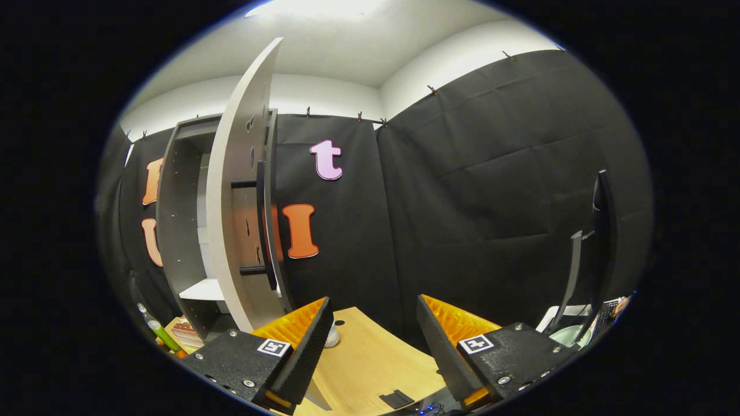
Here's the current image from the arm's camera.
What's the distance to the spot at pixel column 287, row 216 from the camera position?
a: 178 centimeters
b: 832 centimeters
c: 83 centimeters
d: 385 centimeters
c: 83 centimeters
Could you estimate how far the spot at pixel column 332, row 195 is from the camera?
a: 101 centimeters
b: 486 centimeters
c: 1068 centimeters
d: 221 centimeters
a: 101 centimeters
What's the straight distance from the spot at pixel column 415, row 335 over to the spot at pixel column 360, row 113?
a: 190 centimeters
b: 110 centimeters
a: 190 centimeters
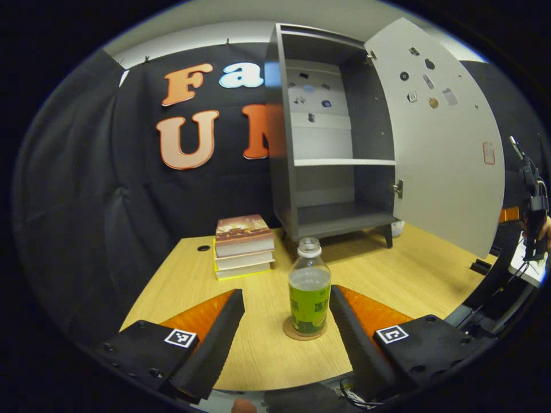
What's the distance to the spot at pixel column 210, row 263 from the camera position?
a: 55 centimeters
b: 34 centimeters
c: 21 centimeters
a: 55 centimeters
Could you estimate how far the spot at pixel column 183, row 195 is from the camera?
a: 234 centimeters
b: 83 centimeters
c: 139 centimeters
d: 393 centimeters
b: 83 centimeters
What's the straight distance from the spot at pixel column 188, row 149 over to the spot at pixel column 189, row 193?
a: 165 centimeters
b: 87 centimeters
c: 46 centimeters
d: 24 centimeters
d: 24 centimeters
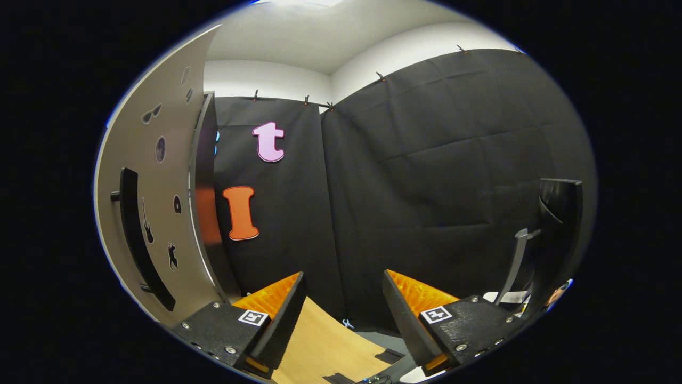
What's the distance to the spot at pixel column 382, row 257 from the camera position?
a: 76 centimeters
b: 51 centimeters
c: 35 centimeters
a: 76 centimeters
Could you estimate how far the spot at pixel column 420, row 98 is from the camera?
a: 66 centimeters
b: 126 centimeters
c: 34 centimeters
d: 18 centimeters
a: 66 centimeters
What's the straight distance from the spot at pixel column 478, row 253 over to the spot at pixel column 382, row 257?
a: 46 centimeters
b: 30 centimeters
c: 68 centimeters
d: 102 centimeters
a: 46 centimeters
